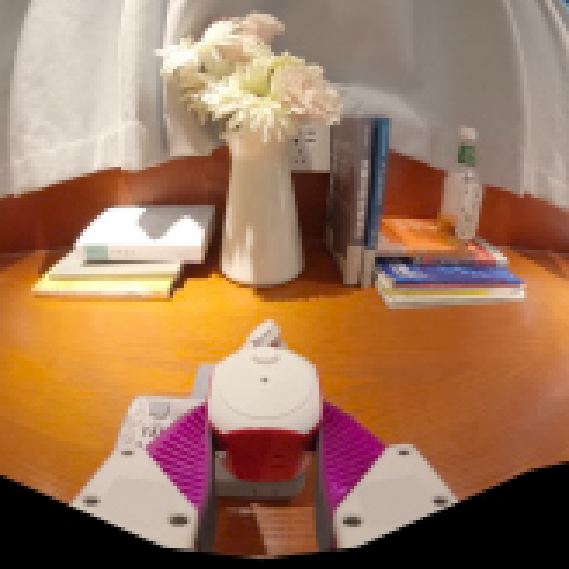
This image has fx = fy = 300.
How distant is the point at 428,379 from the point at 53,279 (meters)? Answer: I get 0.579 meters.
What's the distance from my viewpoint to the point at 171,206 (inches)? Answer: It's about 20.6 inches away.
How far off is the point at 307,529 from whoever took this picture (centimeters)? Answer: Looks like 16.1 centimeters.
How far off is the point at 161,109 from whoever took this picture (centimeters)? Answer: I'd say 35.7 centimeters.
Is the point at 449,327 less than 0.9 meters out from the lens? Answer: Yes
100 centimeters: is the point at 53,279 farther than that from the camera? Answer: No
